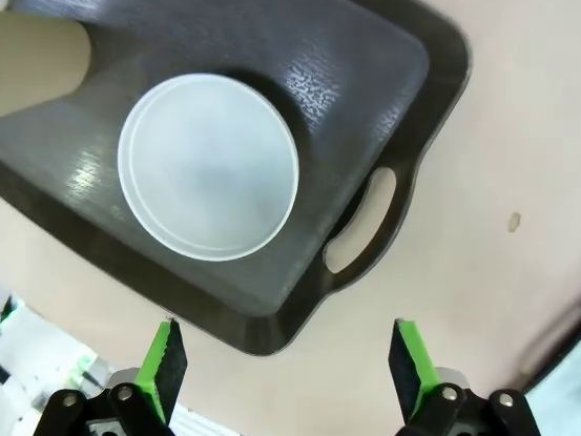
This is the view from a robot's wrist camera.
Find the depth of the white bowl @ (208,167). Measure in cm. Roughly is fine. 25cm
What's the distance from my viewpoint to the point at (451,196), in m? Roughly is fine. 0.26m
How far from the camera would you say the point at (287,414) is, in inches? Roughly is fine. 14in
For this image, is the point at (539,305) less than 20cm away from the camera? No
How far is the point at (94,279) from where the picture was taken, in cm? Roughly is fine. 35cm
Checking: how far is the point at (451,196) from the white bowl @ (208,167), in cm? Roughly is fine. 17cm
